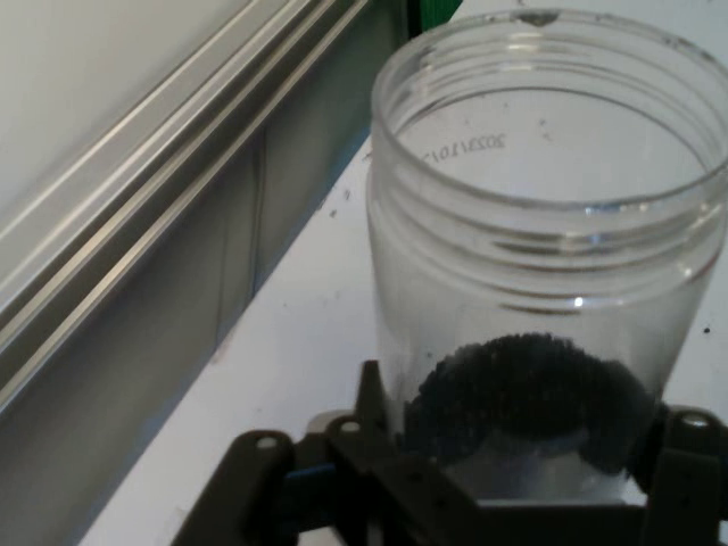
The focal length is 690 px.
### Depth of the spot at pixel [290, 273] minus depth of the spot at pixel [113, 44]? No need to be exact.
-0.15 m

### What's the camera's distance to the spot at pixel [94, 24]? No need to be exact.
0.47 m

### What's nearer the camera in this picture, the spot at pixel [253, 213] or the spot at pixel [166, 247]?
the spot at pixel [166, 247]

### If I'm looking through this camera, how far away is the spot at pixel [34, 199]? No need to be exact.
0.42 m

